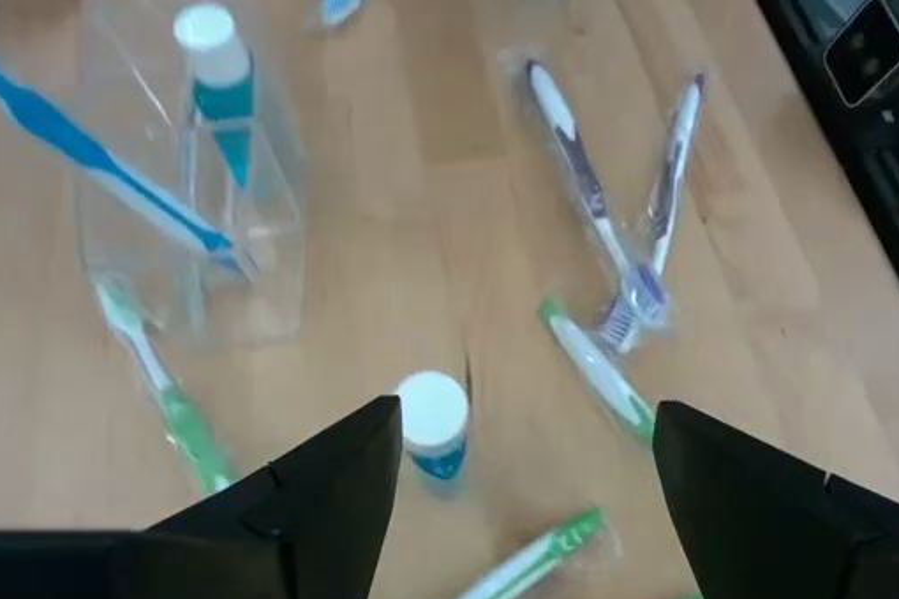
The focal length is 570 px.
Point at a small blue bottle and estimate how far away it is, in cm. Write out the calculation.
Position in the image: (224, 88)
Edge pixels: (194, 103), (253, 86)
Apparent size = sqrt((253 - 194)^2 + (103 - 86)^2) = 61 px
Real size: about 2.4 cm
Depth = focal length * real size / apparent size = 570 * 2.4 / 61 = 22.4 cm
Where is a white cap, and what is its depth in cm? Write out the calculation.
Position in the image: (208, 37)
Edge pixels: (187, 57), (237, 32)
Apparent size = sqrt((237 - 187)^2 + (57 - 32)^2) = 56 px
Real size: about 2.1 cm
Depth = focal length * real size / apparent size = 570 * 2.1 / 56 = 21.4 cm
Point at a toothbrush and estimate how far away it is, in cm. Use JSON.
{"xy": [549, 552], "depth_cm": 23.1}
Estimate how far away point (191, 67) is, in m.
0.218
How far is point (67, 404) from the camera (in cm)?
25.1
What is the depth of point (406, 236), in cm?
29.1
